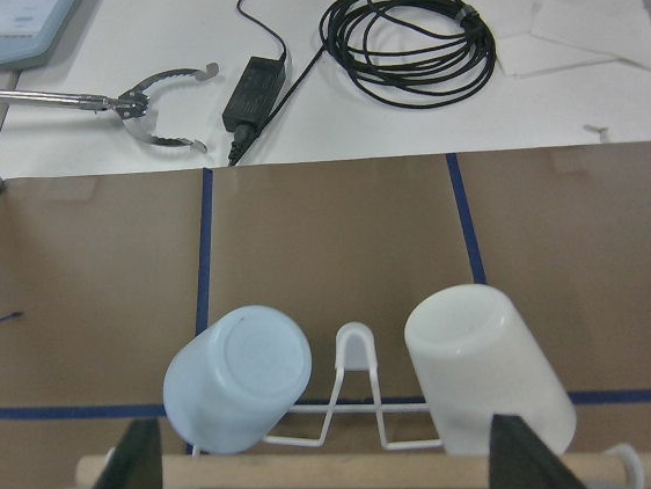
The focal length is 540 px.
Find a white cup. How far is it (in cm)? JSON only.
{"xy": [232, 382], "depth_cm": 29.7}
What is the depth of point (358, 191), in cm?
49.5
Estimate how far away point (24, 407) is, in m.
0.450
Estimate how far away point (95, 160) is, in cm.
57.1
